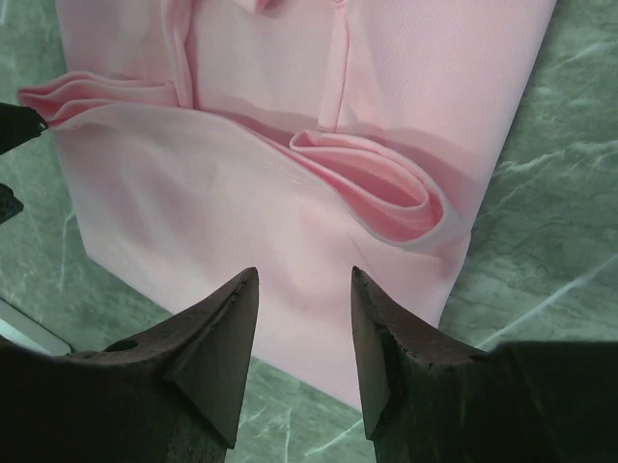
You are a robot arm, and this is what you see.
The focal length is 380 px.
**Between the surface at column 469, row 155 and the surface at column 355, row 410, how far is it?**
184 millimeters

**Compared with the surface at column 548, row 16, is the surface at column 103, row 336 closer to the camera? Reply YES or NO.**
NO

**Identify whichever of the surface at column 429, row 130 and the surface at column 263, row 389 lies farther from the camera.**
the surface at column 263, row 389

